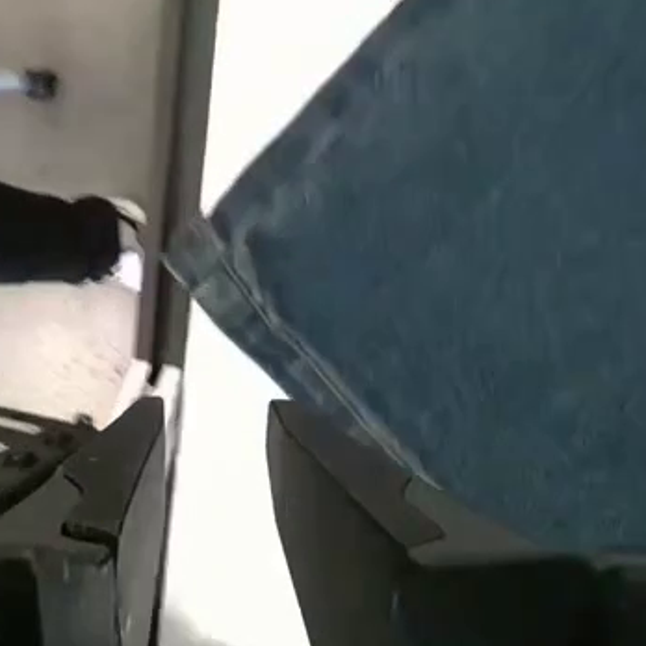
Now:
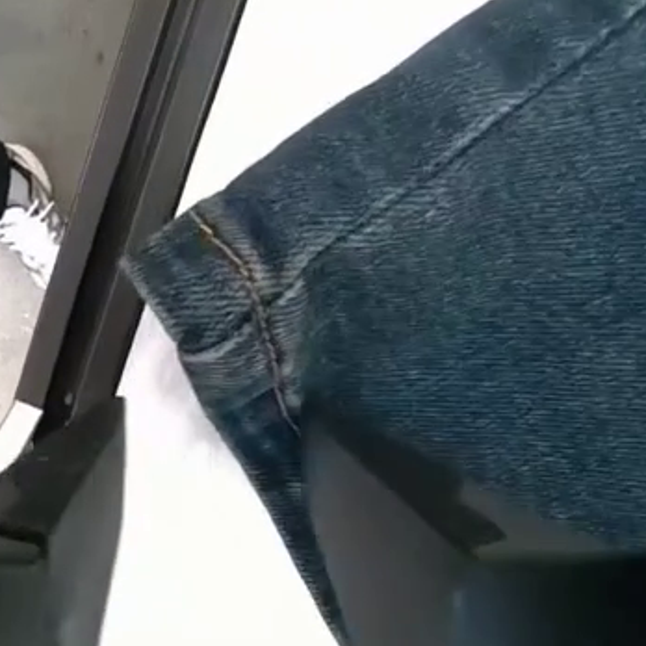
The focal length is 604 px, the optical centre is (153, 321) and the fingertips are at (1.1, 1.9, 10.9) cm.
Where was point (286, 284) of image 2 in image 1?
[236, 247]
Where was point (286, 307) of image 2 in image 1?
[240, 257]
